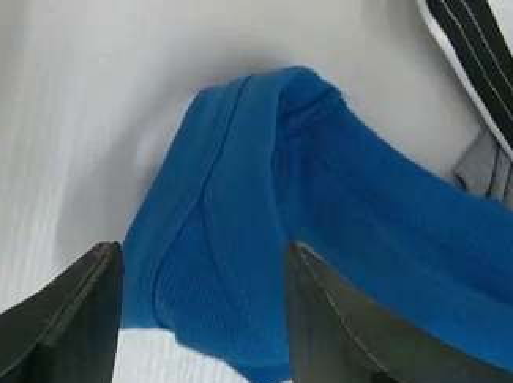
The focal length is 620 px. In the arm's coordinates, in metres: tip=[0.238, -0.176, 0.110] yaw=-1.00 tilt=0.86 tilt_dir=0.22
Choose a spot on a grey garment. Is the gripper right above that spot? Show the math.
Grey garment: at (488, 172)
Going straight down, the gripper lands at: (131, 219)
Offset right in the picture ≈ 0.181 m
Offset up in the picture ≈ 0.008 m
Picture right, in the arm's axes = (cos(yaw), sin(yaw)) = (cos(-1.00), sin(-1.00)) = (0.540, -0.841)
Picture up, in the arm's axes = (-sin(yaw), cos(yaw)) = (0.841, 0.540)
Move = offset right × picture right + offset up × picture up = 0.181 × (0.540, -0.841) + 0.008 × (0.841, 0.540) = (0.104, -0.148) m
New position = tip + move = (0.238, -0.176) + (0.104, -0.148) = (0.342, -0.324) m
Distance to move = √(0.104² + (-0.148)²) = 0.181 m
Lined up (within 0.02 m)? 0.181 ≥ 0.02, so no
